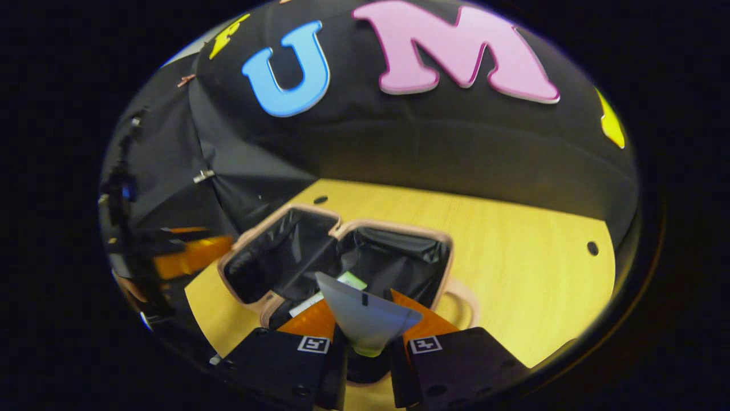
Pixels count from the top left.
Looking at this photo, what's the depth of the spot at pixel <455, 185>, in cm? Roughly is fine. 43cm
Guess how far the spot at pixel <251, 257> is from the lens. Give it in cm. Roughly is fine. 36cm
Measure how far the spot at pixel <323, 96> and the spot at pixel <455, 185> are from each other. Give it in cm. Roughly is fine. 42cm
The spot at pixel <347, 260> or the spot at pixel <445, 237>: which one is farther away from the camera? The spot at pixel <347, 260>
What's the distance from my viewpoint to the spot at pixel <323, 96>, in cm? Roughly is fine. 35cm
